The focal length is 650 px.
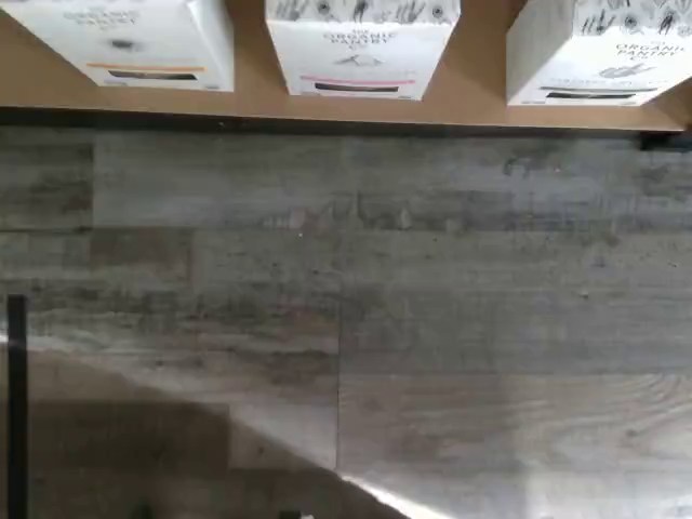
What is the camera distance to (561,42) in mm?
431

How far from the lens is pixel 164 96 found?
58.2cm

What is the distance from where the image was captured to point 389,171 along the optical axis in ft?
2.167

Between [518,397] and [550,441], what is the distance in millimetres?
54

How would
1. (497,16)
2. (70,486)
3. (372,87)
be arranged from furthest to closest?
(70,486) → (497,16) → (372,87)

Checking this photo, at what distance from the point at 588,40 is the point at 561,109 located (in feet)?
0.558

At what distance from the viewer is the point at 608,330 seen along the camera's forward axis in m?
0.661

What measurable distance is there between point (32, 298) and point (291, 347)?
25.9 centimetres

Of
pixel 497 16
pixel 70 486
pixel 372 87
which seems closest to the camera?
pixel 372 87

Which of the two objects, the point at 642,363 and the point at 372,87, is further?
the point at 642,363

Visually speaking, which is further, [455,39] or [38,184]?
[38,184]

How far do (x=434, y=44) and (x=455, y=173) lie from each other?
0.750 ft

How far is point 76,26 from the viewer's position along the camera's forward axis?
1.446ft

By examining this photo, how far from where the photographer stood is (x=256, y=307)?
0.653 m

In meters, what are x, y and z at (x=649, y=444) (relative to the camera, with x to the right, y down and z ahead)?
(0.295, 0.174, 0.659)

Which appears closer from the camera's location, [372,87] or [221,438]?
[372,87]

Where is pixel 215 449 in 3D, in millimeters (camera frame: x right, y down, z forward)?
(-138, 176, 648)

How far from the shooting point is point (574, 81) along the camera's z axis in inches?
20.07

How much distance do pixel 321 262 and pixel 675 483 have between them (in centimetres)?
42.0

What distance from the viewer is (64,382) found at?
648 millimetres

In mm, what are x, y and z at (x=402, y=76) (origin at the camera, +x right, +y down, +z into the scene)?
(37, -153, 515)

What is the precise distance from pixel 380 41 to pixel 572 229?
0.323 metres

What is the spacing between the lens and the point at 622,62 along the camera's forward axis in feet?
1.512
